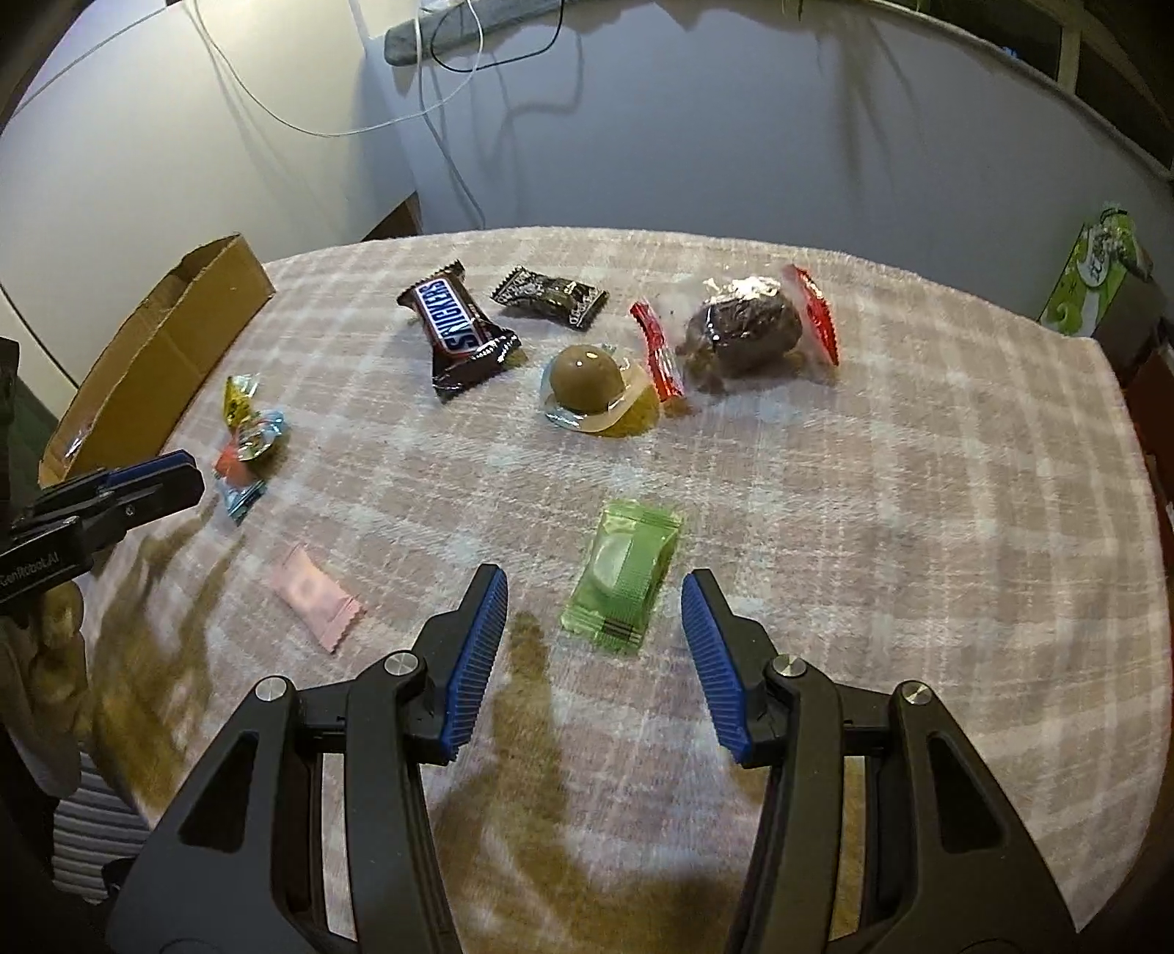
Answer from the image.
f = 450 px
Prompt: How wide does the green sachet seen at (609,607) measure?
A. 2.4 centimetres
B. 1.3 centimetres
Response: A

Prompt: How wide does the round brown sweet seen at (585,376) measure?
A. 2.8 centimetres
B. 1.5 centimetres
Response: A

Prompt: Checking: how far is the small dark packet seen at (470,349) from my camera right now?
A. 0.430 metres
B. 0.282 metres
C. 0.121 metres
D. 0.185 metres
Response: D

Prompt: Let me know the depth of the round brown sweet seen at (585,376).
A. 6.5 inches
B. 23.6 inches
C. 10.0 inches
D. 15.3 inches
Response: A

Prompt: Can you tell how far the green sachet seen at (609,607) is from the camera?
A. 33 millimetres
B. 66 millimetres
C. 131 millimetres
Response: C

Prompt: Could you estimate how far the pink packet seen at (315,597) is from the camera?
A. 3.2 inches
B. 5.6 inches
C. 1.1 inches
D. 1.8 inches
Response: B

